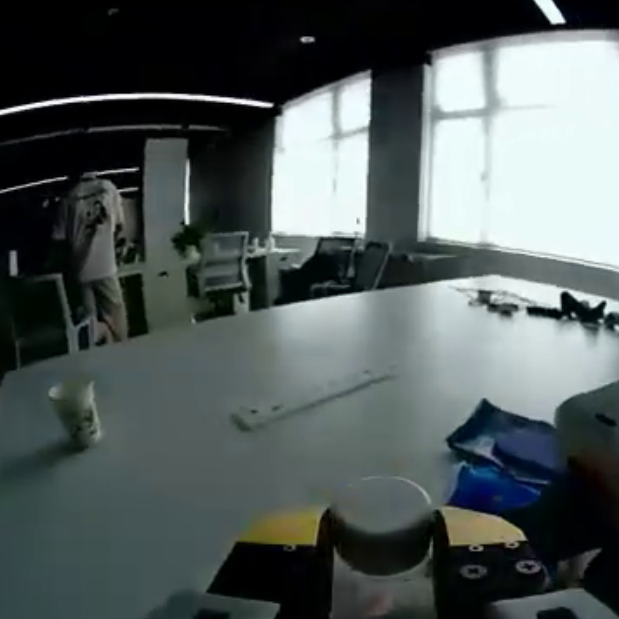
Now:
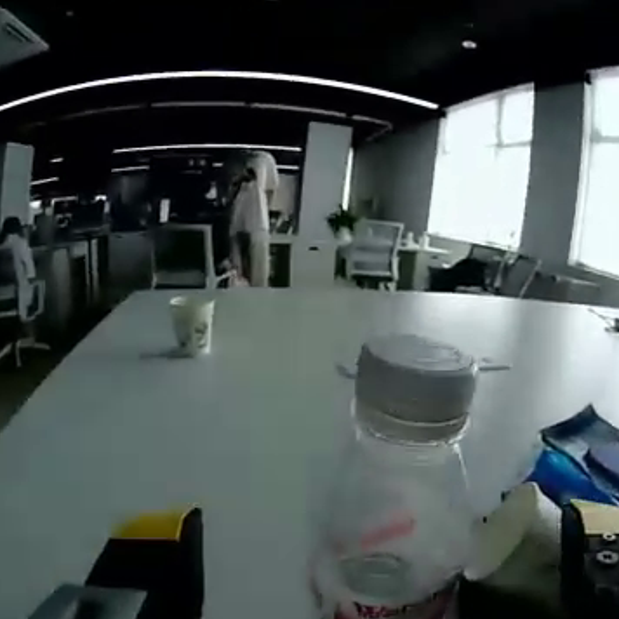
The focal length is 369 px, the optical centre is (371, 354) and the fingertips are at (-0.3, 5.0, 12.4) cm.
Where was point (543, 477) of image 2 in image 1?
[467, 490]
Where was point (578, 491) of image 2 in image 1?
[504, 493]
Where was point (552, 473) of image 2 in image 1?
[474, 484]
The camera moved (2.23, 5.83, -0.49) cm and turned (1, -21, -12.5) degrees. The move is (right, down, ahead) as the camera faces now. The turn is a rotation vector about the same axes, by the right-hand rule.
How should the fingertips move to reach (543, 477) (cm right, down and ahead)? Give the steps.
Match in image 1: (467, 490)
Lens distortion: large, but it mostly cancels out here
Corrected for the turn = (467, 490) rotated by (-1, 21, 12.5) degrees = (593, 558)
Disparity in y = 558 − 477 = 81 px
Pixels from centre = 558 − 354 = 204 px
Depth = (focal length × move down − pixels from centre × move ahead) ÷ disparity = (369 × 5.83 − 204 × (-0.49)) ÷ 81 = (2151.27 − (-99.96)) ÷ 81 = 2251.23 ÷ 81 = 27.8 cm
Right of the camera ≈ 14.7 cm
Down from the camera ≈ 10.4 cm
From the fingertips = (right, down, depth) − fingertips = (14.7, 10.4, 27.8) − (-0.3, 5.0, 12.4) = (15.0, 5.4, 15.4) cm
Would the fingertips close on that exact spot? no
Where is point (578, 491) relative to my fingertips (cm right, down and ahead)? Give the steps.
Match in image 1: (504, 493)
Lens distortion: large, but it mostly cancels out here
Corrected for the turn = (504, 493) rotated by (-1, 21, 12.5) degrees = (644, 580)
Disparity in y = 580 − 491 = 89 px
Pixels from centre = 580 − 354 = 226 px
Depth = (focal length × move down − pixels from centre × move ahead) ÷ disparity = (369 × 5.83 − 226 × (-0.49)) ÷ 89 = (2151.27 − (-110.74)) ÷ 89 = 2262.01 ÷ 89 = 25.4 cm
Right of the camera ≈ 17.1 cm
Down from the camera ≈ 11.2 cm
From the fingertips = (right, down, depth) − fingertips = (17.1, 11.2, 25.4) − (-0.3, 5.0, 12.4) = (17.4, 6.2, 13.0) cm
Would the fingertips close on that exact spot? no
